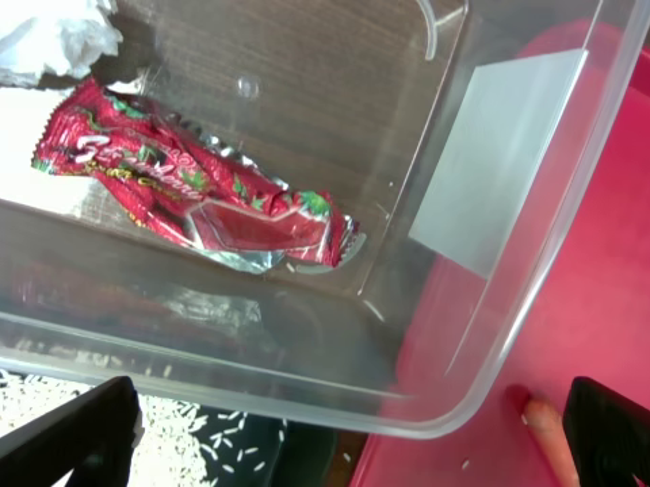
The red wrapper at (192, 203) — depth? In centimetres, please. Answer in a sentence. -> The distance between the lens and the red wrapper at (192, 203) is 18.7 cm.
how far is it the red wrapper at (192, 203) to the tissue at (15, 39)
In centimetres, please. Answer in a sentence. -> The straight-line distance between the red wrapper at (192, 203) and the tissue at (15, 39) is 7.8 cm.
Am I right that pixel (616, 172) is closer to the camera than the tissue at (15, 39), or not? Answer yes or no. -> No
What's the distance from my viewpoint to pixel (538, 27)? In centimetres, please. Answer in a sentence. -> Pixel (538, 27) sits 15.9 cm from the camera.
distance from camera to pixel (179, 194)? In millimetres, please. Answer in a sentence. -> Pixel (179, 194) sits 187 mm from the camera.
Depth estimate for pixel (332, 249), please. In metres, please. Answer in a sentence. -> The distance from the camera to pixel (332, 249) is 0.188 m.
